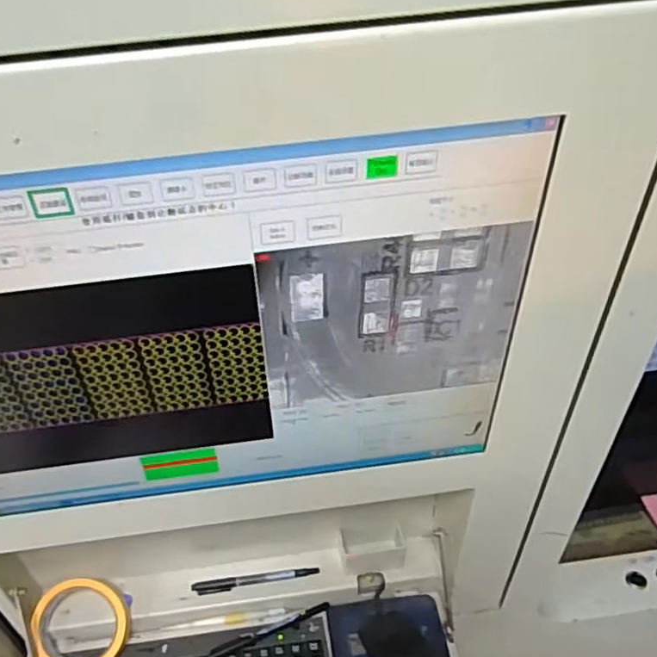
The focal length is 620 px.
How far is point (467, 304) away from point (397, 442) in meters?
0.12

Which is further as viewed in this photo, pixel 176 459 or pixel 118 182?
pixel 176 459

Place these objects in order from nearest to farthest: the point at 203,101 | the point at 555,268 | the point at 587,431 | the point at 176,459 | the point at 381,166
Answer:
the point at 203,101
the point at 381,166
the point at 555,268
the point at 176,459
the point at 587,431

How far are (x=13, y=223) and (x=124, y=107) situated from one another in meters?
0.09

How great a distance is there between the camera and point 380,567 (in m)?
0.64

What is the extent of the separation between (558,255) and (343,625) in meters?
0.44

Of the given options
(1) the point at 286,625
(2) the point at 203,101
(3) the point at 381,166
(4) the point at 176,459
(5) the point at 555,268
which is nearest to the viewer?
(2) the point at 203,101

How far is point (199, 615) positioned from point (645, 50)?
0.60 metres

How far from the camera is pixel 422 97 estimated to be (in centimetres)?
32.8

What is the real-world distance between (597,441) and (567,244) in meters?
0.20

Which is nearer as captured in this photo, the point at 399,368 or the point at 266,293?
the point at 266,293

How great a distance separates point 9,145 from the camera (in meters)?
0.30

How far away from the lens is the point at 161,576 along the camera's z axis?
0.65 metres

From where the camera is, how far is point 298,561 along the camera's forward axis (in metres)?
0.65

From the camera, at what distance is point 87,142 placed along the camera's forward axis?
302 mm

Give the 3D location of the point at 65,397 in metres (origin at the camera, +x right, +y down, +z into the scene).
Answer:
(-0.172, 0.046, 0.393)

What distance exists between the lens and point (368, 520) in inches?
25.38

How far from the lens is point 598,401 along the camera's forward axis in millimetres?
477

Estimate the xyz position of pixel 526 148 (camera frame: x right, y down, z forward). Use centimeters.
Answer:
(10.4, -9.1, 35.2)

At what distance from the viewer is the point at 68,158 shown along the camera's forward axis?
0.998 ft

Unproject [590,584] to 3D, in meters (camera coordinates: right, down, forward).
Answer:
(0.320, 0.315, 0.731)

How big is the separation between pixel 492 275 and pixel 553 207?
50 millimetres

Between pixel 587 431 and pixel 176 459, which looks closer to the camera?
pixel 176 459
